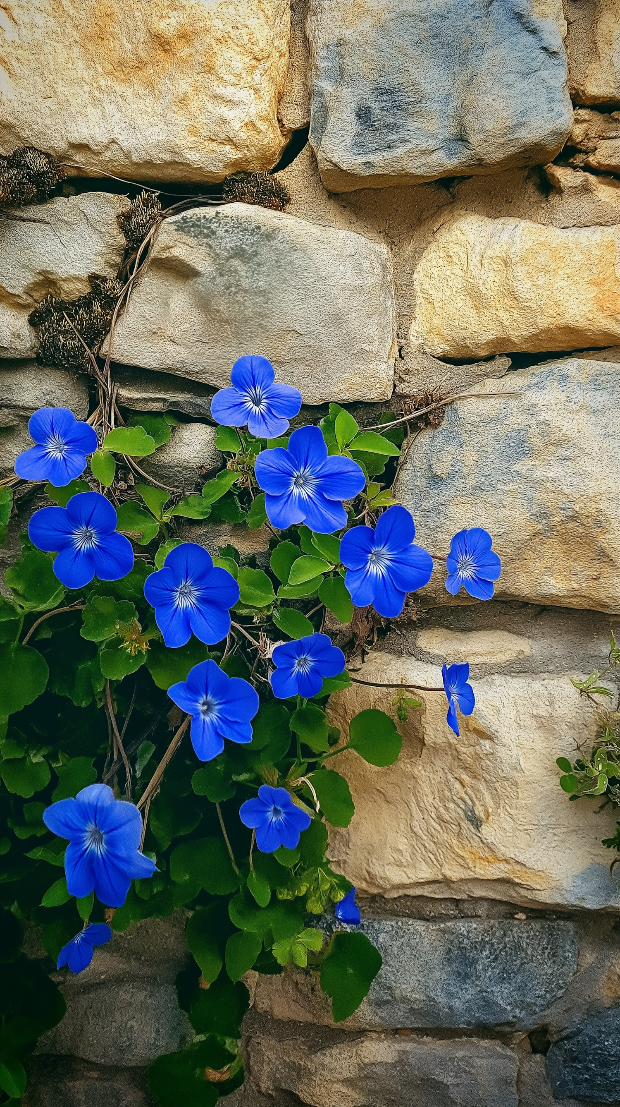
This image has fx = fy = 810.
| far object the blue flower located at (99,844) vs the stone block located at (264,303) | the stone block |
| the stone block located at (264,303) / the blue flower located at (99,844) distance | 31.0 centimetres |
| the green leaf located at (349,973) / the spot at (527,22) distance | 56.4 centimetres |
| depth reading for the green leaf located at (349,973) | 47.6 centimetres |
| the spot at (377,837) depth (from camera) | 50.9 centimetres |
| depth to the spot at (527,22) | 47.1 centimetres |
